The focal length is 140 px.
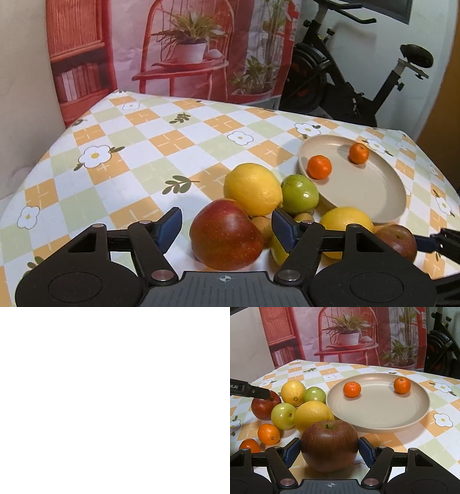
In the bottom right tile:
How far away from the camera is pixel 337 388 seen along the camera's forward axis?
306mm

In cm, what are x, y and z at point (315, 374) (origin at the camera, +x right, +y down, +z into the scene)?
(-9.7, -8.8, 45.9)

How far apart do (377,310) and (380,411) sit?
2.918ft

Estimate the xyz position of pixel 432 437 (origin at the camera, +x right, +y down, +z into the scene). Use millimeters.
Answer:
(138, 55, 185)

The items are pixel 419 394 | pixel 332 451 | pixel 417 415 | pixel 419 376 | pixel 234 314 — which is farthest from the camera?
pixel 234 314

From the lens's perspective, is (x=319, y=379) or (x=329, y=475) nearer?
(x=329, y=475)

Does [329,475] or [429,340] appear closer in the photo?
[329,475]

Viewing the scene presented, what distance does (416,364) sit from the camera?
1.127m

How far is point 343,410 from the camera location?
0.264 m

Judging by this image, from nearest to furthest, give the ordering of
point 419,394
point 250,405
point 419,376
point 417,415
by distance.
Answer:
1. point 417,415
2. point 419,394
3. point 250,405
4. point 419,376

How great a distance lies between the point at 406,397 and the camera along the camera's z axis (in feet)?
0.909

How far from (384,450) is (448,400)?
0.894ft

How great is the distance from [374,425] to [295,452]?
0.472 ft

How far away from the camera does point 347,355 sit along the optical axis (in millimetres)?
950

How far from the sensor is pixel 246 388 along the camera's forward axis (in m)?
0.161

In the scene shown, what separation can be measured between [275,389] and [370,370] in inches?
11.78

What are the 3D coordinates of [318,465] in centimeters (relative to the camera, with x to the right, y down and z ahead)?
(-2.4, 6.0, 12.0)

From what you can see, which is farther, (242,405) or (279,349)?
(279,349)

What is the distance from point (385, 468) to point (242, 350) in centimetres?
135.0

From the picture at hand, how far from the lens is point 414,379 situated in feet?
1.185

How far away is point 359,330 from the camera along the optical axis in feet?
2.889

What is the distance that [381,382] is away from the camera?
333 millimetres

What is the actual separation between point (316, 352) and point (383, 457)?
2.944 ft
